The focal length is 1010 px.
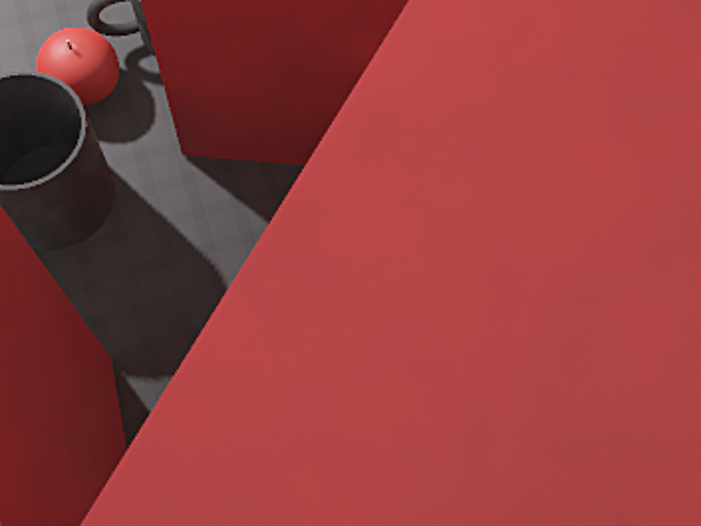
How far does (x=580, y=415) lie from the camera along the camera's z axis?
1.258 feet

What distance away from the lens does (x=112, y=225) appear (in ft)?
2.564

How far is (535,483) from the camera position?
1.229ft

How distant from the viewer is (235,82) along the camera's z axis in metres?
0.683

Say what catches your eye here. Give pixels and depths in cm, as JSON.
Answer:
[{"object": "mug", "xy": [26, 147], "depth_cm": 78.7}]

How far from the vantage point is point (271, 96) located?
0.698 m

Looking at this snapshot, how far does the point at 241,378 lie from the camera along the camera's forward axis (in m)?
0.384

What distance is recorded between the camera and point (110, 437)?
2.163ft
